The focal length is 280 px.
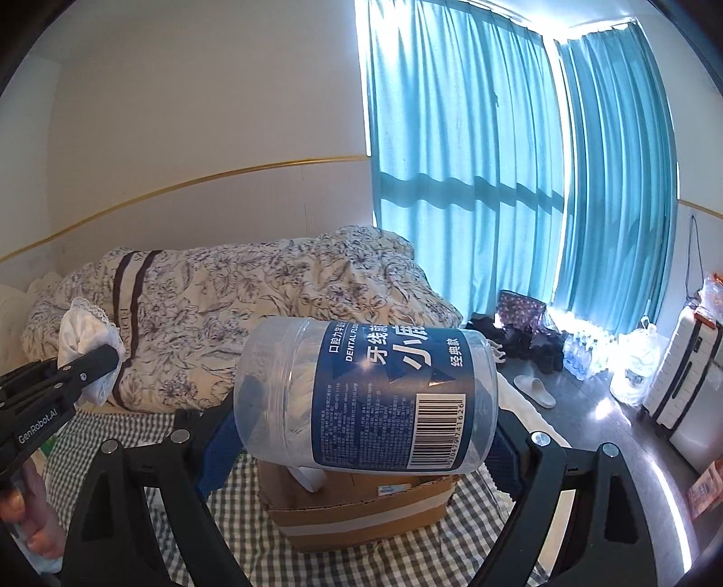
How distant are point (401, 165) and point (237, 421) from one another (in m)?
1.50

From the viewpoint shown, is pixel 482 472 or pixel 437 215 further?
pixel 437 215

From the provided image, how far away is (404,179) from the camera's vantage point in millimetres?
1375

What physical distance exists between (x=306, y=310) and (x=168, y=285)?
0.52m

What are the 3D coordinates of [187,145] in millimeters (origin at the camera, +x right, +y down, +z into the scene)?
(-838, -768, 997)

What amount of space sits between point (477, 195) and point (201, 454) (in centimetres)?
174.3

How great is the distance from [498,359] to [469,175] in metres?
1.10

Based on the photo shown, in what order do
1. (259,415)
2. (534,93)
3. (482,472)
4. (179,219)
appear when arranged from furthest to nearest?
(534,93) → (179,219) → (482,472) → (259,415)

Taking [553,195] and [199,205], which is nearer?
[199,205]

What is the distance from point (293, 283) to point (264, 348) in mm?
731

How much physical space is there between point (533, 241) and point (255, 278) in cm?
181.6

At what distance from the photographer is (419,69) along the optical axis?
111.7 cm

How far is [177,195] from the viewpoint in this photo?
42.08 inches

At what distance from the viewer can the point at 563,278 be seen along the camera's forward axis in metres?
1.81

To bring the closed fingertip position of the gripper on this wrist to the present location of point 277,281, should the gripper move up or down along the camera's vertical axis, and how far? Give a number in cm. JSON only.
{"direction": "up", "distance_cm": 10.2}

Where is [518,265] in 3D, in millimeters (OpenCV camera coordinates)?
(1141, -277, 1789)

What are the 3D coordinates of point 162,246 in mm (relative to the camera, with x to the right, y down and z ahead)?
(-1003, -289, 1131)

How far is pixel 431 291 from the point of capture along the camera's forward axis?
83.0cm

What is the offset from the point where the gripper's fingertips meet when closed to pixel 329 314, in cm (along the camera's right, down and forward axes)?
(-8.0, -1.1, 57.4)

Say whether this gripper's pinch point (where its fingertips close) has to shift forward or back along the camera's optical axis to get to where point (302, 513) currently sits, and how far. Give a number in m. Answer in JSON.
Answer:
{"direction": "forward", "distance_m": 0.100}

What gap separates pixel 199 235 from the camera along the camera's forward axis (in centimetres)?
116.9

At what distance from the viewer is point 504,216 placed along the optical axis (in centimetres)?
158.3

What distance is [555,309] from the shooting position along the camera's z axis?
191.3 cm

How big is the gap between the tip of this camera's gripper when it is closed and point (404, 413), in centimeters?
5.2

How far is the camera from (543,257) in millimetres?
1757

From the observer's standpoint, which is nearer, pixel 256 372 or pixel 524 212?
pixel 256 372

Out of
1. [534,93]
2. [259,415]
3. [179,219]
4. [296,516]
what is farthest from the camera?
[534,93]
